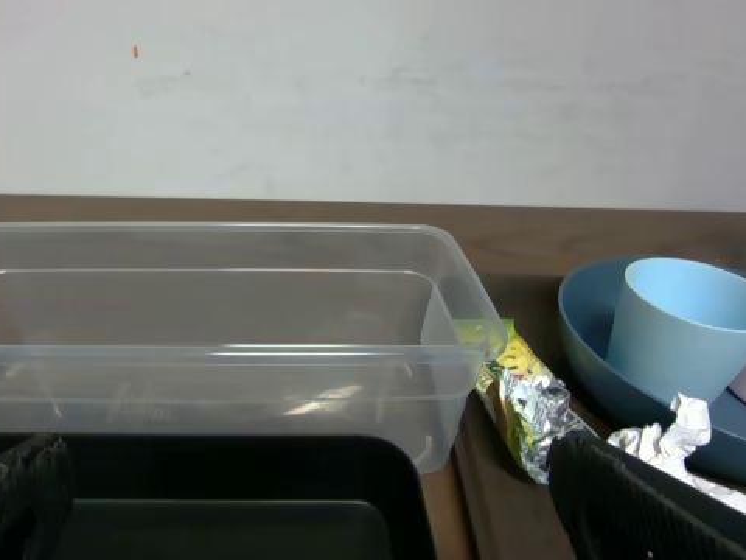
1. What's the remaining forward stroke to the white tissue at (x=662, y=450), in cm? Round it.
11 centimetres
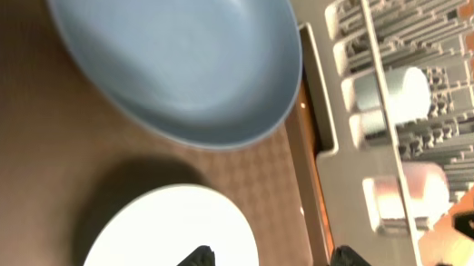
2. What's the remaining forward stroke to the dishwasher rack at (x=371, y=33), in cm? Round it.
24 centimetres
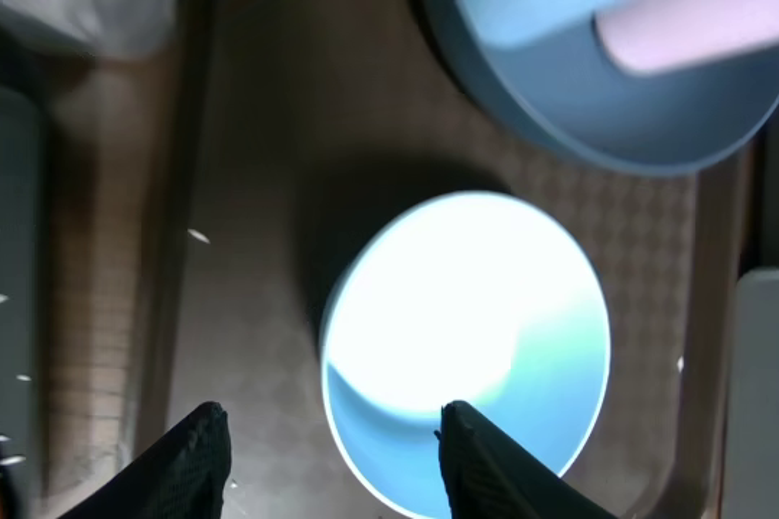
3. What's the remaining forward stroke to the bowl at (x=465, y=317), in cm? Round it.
11 centimetres
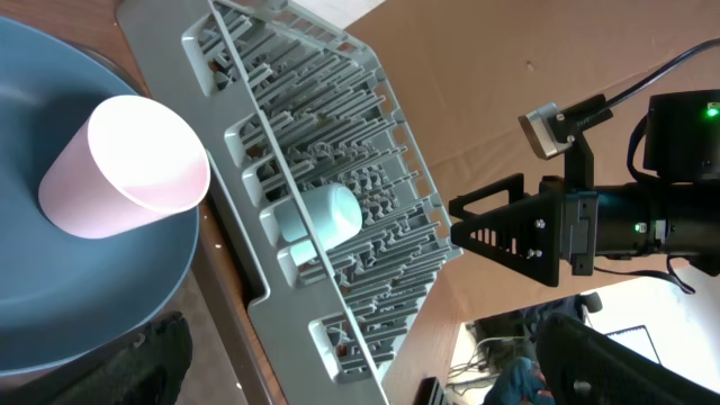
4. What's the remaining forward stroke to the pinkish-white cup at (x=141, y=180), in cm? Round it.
14 centimetres
